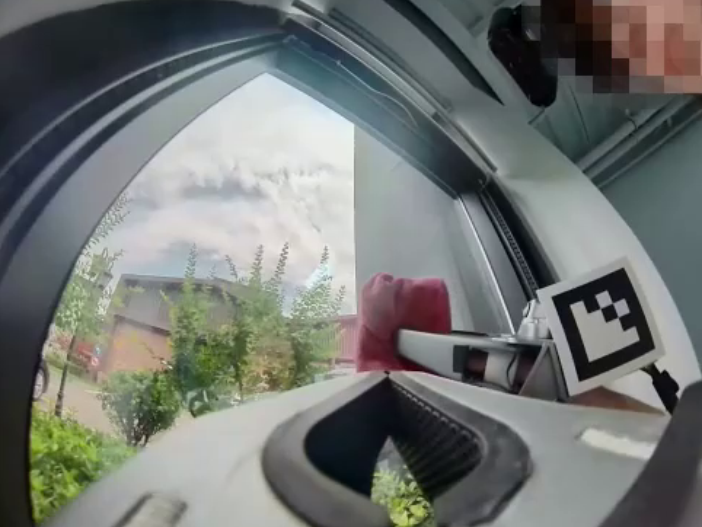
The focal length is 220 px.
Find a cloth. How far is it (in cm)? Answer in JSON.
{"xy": [392, 303], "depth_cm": 20.1}
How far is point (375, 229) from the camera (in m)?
1.27
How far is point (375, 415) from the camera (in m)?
0.09
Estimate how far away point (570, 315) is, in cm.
10.1
